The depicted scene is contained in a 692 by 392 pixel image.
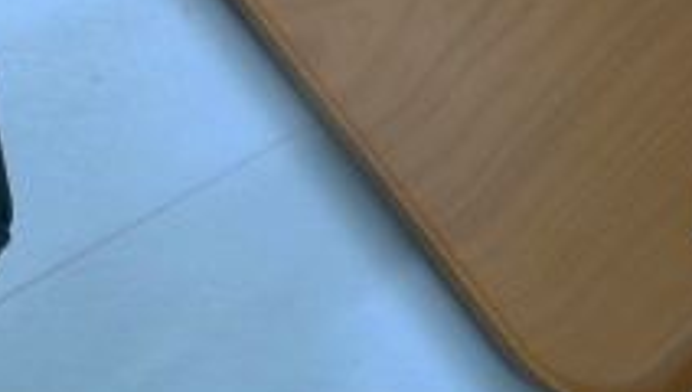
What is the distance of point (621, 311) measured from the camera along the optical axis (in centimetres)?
19.1

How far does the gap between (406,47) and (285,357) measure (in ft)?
0.32

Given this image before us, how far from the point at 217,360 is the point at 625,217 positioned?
118 millimetres

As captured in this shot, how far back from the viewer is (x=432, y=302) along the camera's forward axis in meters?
0.18

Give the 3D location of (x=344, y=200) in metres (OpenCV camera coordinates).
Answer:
(-0.001, 0.001, 0.190)

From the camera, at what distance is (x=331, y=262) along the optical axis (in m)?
0.18

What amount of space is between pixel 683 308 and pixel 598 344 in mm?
28

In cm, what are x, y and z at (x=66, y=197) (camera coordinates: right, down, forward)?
(-7.0, 0.0, 17.4)

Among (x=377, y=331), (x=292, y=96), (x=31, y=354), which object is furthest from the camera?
(x=292, y=96)

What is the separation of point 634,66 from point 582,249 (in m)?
0.07

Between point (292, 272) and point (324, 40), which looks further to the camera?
point (324, 40)

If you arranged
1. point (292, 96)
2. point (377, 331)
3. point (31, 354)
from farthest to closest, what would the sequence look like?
point (292, 96)
point (377, 331)
point (31, 354)

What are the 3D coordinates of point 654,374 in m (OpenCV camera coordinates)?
(0.077, 0.044, 0.185)

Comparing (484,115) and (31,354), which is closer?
(31,354)

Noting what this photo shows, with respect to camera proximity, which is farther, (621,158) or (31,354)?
(621,158)

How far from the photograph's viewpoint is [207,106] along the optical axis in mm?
192

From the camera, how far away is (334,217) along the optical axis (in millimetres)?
188

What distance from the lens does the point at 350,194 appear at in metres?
0.19

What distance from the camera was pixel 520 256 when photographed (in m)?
0.19

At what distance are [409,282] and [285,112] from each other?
57 mm

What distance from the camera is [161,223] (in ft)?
0.58

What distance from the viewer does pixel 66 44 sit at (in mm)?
191

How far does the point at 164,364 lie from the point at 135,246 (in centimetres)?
3.0
